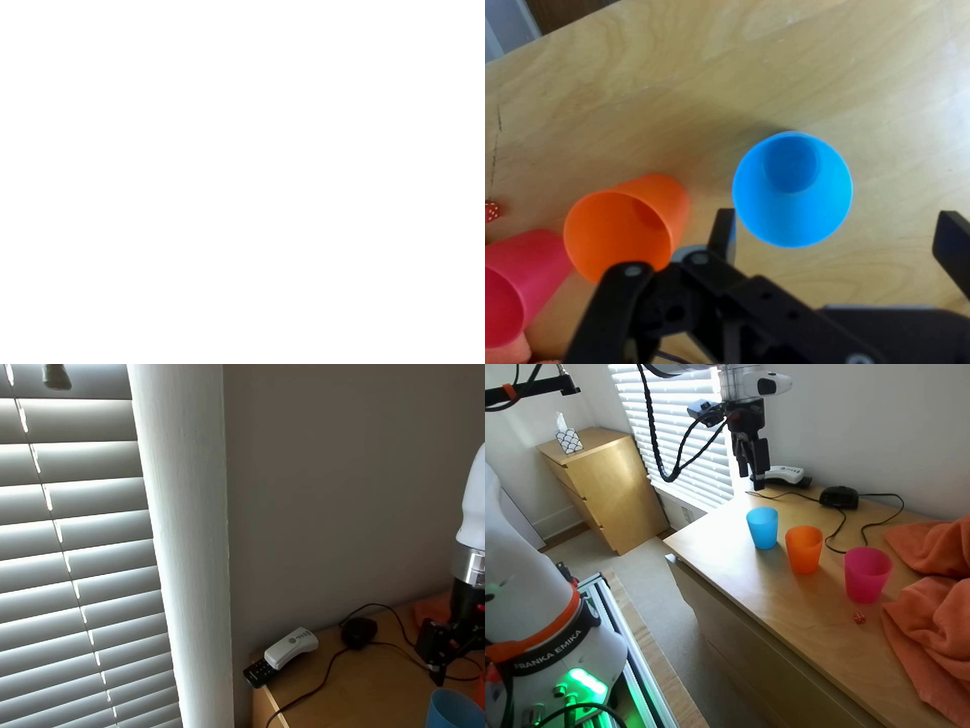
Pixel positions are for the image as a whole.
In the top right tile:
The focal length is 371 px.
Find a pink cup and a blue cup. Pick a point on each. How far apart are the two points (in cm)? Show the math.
Pink cup: at (535, 273), depth ≈ 29.3 cm
Blue cup: at (792, 212), depth ≈ 28.5 cm
Gap in the image plane ≈ 20.9 cm
Depth gap = 29.3 - 28.5 = 0.8 cm
Total distance = √(gap in the image plane² + depth gap²) = √(20.9² + 0.8²) = 20.9 cm
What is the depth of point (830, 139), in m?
0.308
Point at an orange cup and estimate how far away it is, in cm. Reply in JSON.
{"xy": [615, 233], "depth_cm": 29.7}
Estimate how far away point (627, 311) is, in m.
0.090
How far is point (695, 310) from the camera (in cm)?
11.6
